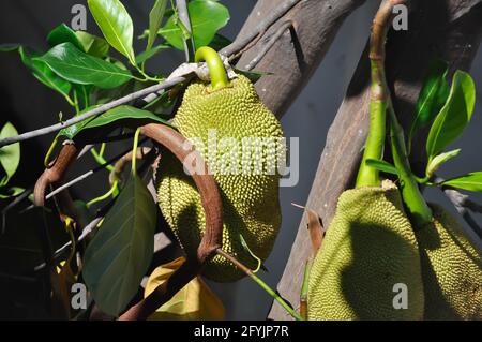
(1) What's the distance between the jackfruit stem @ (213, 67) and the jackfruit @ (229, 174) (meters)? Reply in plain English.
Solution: My estimate is 0.14 meters.
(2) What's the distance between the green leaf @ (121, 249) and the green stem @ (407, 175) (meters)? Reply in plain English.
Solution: My estimate is 0.43 meters.
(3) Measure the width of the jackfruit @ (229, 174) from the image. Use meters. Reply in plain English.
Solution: Around 0.16 meters across.
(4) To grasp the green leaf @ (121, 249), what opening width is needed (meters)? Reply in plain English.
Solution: 0.08 meters wide.
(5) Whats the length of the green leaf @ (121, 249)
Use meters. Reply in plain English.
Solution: 0.17 meters or so.
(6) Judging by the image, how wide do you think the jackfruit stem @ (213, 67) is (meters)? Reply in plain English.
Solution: Probably around 0.02 meters.
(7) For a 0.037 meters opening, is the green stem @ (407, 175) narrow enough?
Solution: yes
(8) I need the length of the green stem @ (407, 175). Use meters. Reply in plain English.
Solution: around 0.18 meters
